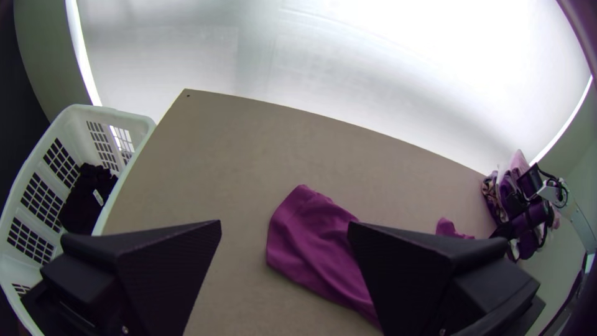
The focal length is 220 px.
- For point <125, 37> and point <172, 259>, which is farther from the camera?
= point <125, 37>
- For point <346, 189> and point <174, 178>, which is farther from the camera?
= point <346, 189>
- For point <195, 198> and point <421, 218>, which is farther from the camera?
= point <421, 218>
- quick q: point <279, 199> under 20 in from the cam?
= yes
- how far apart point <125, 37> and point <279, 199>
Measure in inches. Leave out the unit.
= 21.8
